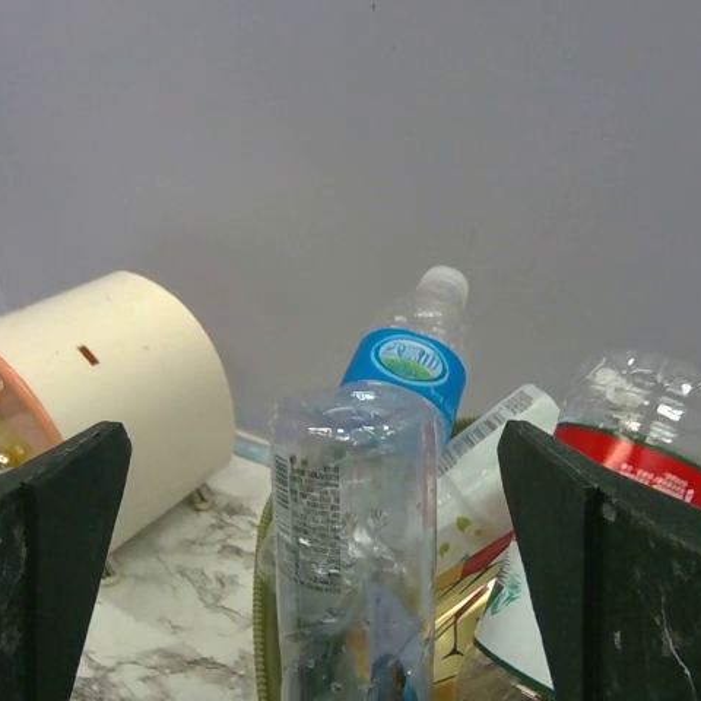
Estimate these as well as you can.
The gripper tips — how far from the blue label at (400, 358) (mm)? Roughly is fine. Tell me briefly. Estimated at 184 mm.
